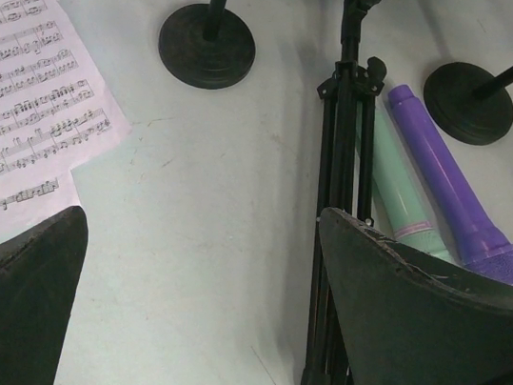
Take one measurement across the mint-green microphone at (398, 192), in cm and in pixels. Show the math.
Actual size ~ 3.5 cm
Edges: (382, 200), (414, 186)
Apparent size = sqrt((414 - 382)**2 + (200 - 186)**2) = 35 px
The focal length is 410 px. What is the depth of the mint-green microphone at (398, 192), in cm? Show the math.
Distance from the camera = focal length * actual size / apparent size = 410 * 3.5 / 35 = 41.0 cm
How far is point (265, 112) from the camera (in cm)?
45.8
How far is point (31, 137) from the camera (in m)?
0.402
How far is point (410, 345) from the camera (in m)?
0.084
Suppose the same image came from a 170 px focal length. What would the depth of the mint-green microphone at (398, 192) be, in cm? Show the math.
Distance from the camera = focal length * actual size / apparent size = 170 * 3.5 / 35 = 17.0 cm
